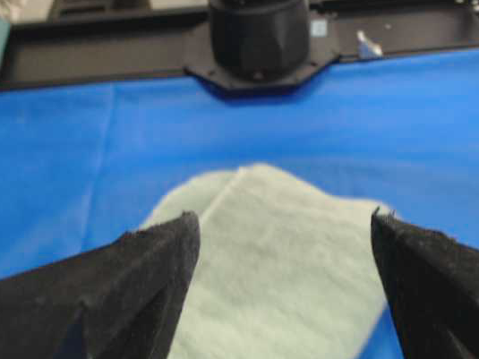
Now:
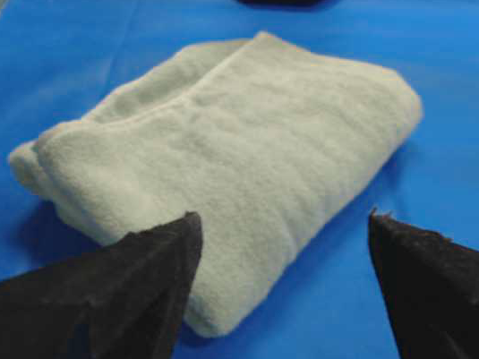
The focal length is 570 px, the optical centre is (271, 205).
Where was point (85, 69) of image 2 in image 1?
[56, 210]
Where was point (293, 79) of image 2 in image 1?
[275, 229]
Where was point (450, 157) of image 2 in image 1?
hidden
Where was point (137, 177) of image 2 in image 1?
out of view
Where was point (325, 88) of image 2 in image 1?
[310, 240]
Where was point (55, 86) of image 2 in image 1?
[26, 236]
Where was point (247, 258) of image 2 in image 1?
out of view
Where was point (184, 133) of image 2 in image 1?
hidden
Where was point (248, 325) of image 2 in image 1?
out of view
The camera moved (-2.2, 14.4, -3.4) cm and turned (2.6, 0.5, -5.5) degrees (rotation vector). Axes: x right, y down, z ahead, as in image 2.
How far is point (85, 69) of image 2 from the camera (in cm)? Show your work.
In image 1: (56, 210)
Lens distortion: small
Corrected for the turn = (56, 210) rotated by (-2.6, -0.5, 5.5) degrees = (49, 215)
Disparity in y = 215 - 69 = 146 px
Pixels from centre = 215 - 205 = 10 px
Depth = (focal length * move down - pixels from centre * move ahead) / disparity = (570 * 14.4 - 10 * (-3.4)) / 146 = (8208 - (-34)) / 146 = 8242 / 146 = 56.5 cm
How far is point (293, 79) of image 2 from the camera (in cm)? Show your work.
In image 1: (275, 229)
Lens distortion: small
Corrected for the turn = (275, 229) rotated by (-2.6, -0.5, 5.5) degrees = (266, 255)
Disparity in y = 255 - 79 = 176 px
Pixels from centre = 255 - 205 = 50 px
Depth = (focal length * move down - pixels from centre * move ahead) / disparity = (570 * 14.4 - 50 * (-3.4)) / 176 = (8208 - (-170)) / 176 = 8378 / 176 = 47.6 cm
